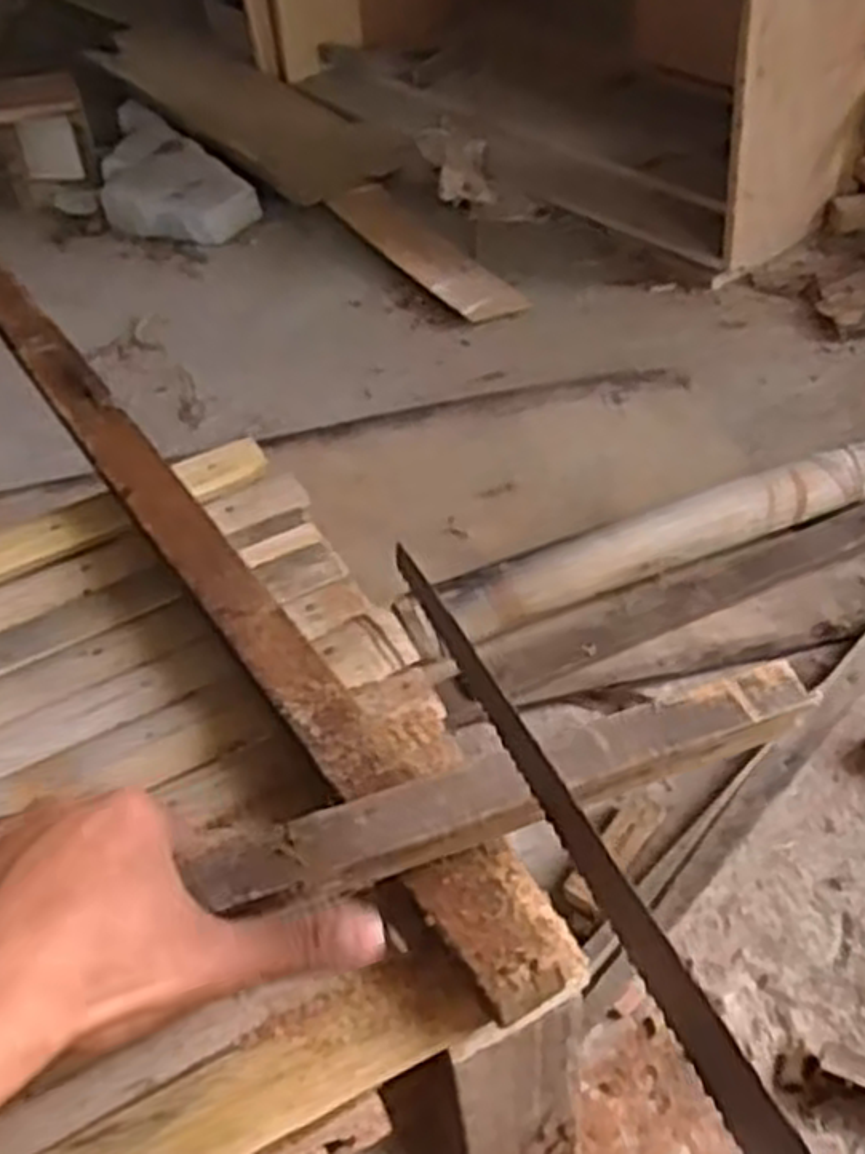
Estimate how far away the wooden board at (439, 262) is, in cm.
158.2
